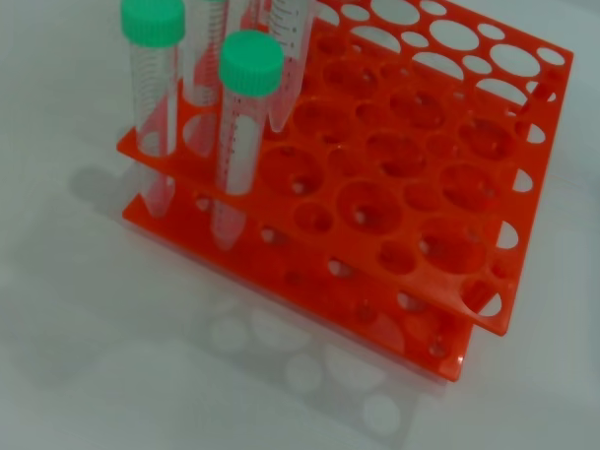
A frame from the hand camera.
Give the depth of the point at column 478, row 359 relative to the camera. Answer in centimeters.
The z-distance from the camera to the point at column 478, row 359 is 27.8 centimeters.
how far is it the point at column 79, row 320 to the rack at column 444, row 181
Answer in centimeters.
Taking depth into account, the point at column 79, row 320 and the rack at column 444, row 181 are 17.0 centimeters apart.
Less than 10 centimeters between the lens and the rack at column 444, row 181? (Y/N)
N
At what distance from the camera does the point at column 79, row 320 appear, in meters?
The distance between the lens and the point at column 79, row 320 is 0.248 meters.
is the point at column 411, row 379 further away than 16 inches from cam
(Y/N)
N
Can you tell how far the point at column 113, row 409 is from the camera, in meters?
The point at column 113, row 409 sits 0.230 meters from the camera.
